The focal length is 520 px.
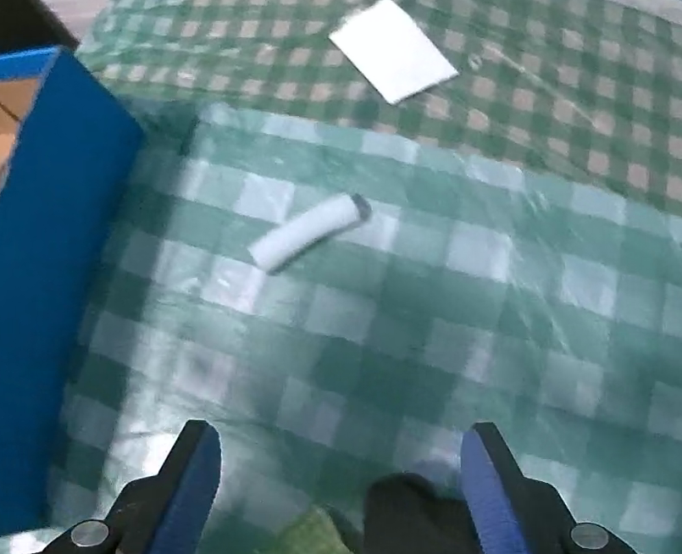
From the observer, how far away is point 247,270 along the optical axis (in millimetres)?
318

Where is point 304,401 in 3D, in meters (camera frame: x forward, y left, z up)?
(0.290, 0.021, -0.070)

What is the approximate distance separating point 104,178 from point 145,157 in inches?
1.49

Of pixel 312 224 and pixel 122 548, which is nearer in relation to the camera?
pixel 122 548

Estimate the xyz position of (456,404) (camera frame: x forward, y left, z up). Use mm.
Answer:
(275, -63, -69)

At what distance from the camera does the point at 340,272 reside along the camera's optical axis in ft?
1.008

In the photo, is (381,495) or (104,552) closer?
(104,552)

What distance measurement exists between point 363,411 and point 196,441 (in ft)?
0.614

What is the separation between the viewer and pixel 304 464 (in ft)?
0.917

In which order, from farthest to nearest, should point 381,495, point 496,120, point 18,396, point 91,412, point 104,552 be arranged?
point 496,120 → point 91,412 → point 18,396 → point 381,495 → point 104,552

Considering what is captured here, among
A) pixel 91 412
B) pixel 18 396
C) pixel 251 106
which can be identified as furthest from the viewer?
pixel 251 106

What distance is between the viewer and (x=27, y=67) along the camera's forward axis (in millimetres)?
278

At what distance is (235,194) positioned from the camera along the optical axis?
1.094 feet

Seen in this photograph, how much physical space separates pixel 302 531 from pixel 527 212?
22.5 cm

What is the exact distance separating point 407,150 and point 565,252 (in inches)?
4.54

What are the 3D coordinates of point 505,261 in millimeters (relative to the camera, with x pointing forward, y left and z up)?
(292, -95, 10)

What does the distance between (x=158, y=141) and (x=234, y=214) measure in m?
0.089

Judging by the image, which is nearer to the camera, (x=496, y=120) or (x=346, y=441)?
(x=346, y=441)

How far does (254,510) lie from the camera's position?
0.907ft

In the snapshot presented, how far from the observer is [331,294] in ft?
0.999

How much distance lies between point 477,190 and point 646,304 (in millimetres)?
124

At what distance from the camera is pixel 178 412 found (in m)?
0.300

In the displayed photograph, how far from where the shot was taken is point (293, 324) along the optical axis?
30.4 cm
